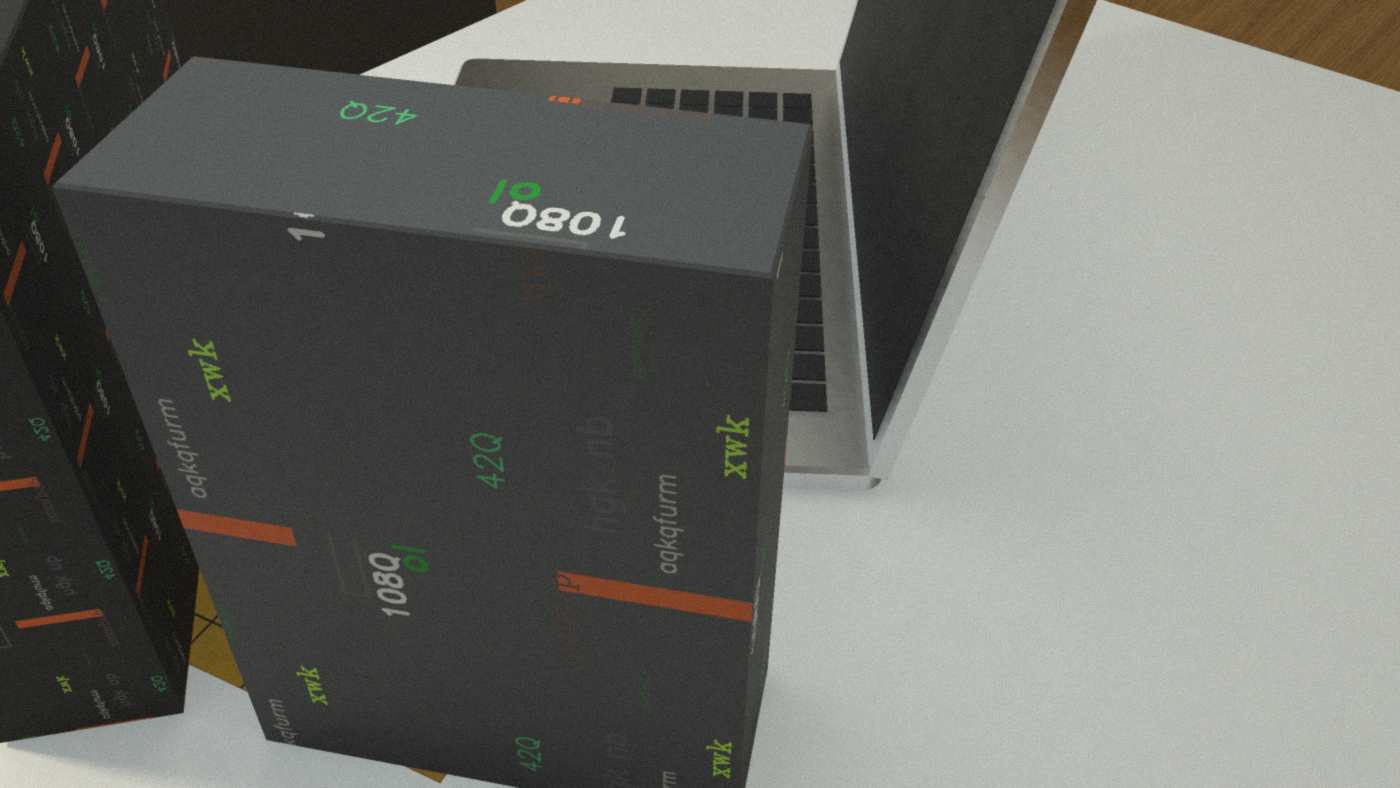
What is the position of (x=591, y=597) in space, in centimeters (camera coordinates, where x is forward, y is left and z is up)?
(31.7, 2.8, -5.2)

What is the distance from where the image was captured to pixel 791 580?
0.45m

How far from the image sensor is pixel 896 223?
503 mm

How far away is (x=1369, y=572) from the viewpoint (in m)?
0.46

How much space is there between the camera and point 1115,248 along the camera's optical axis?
61.3 cm

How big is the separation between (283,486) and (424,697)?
0.285ft

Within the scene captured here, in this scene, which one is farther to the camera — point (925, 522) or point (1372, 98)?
point (1372, 98)

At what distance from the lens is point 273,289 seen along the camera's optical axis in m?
0.27

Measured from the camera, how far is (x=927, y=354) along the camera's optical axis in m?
0.44

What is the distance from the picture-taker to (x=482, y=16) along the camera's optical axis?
124.9 centimetres

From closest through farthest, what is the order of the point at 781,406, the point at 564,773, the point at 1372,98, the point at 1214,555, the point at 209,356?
the point at 209,356
the point at 781,406
the point at 564,773
the point at 1214,555
the point at 1372,98

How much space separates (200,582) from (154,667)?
62 millimetres

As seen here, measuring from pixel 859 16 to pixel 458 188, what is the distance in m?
0.46

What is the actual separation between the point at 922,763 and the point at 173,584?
252 mm

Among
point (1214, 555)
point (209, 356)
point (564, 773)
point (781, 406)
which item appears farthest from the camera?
point (1214, 555)

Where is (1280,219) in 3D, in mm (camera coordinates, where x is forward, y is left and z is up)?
(634, -295, 89)

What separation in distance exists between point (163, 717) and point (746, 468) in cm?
24.3

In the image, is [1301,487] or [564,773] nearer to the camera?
[564,773]

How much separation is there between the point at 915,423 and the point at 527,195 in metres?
0.29

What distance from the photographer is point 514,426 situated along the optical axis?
282 mm

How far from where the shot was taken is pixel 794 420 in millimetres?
498

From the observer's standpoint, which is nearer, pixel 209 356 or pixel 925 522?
pixel 209 356

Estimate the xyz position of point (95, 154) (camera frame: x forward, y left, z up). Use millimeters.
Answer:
(270, 131, 52)
